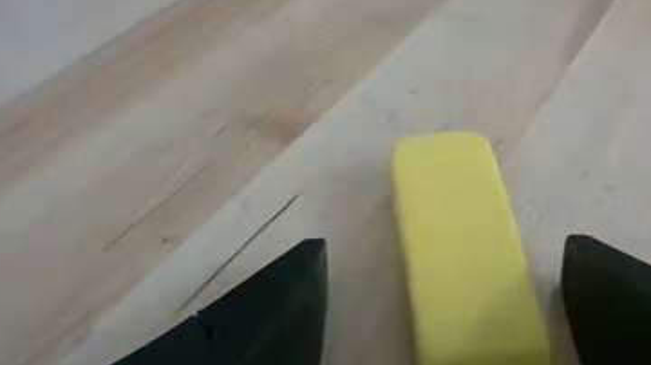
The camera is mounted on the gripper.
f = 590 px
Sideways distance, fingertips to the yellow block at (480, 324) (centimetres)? 0.2 centimeters to the right, roughly.
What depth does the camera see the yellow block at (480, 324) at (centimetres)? 9.2 centimeters, roughly.
